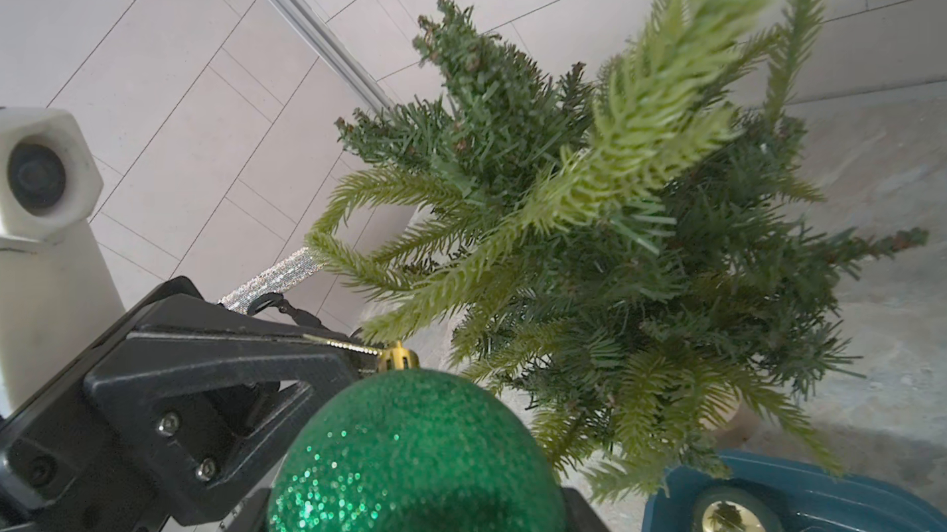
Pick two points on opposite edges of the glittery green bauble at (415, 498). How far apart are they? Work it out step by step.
Actual size ≈ 5.6 cm
Edges: (271, 498), (561, 498)
Size in pixels = 561 − 271 = 290 px
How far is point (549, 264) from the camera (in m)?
0.182
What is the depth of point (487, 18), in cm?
61.5
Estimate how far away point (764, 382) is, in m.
0.203
